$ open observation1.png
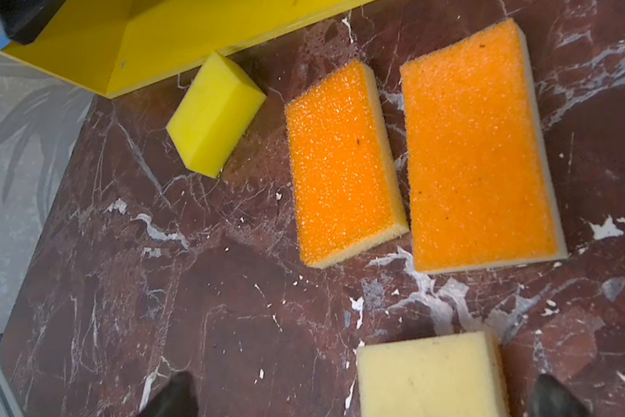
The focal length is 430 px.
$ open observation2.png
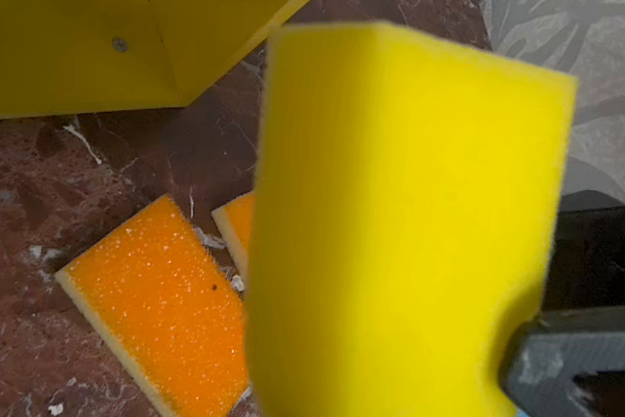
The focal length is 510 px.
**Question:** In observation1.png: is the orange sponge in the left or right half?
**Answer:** Right

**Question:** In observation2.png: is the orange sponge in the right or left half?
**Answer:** Left

